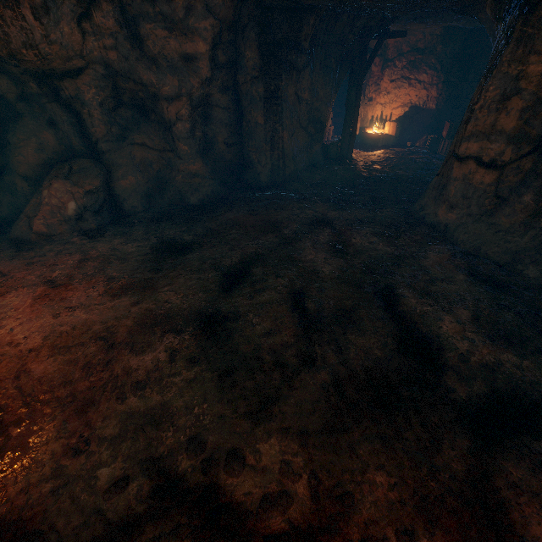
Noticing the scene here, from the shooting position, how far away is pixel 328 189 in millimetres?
8914

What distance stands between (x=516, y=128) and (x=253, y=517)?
6.73 meters

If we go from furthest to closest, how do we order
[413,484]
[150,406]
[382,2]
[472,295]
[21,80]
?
[382,2], [21,80], [472,295], [150,406], [413,484]

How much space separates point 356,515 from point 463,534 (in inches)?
34.9

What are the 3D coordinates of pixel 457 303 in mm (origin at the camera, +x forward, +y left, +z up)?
(4359, -3004, -524)

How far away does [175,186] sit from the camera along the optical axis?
7.82 m

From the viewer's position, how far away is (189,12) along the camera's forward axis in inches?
239

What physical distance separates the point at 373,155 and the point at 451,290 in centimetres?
975

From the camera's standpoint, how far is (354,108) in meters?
10.7

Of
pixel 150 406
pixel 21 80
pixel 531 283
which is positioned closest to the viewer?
pixel 150 406

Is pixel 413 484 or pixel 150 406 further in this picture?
pixel 150 406

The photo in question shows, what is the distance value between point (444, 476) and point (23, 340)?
17.8ft

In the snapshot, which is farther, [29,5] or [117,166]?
[117,166]

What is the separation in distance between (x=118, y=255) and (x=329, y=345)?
4753 millimetres

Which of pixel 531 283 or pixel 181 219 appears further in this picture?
pixel 181 219

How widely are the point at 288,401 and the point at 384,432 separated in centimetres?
104

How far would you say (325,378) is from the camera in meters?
3.27

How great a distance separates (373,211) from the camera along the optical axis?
7.37 m

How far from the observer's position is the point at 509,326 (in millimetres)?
4004

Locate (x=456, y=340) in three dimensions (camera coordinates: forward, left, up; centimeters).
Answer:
(373, -256, -96)

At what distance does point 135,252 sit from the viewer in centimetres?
587

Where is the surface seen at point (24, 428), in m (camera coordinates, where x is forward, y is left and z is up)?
(2.91, 2.65, -1.69)

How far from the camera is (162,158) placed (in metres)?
7.94
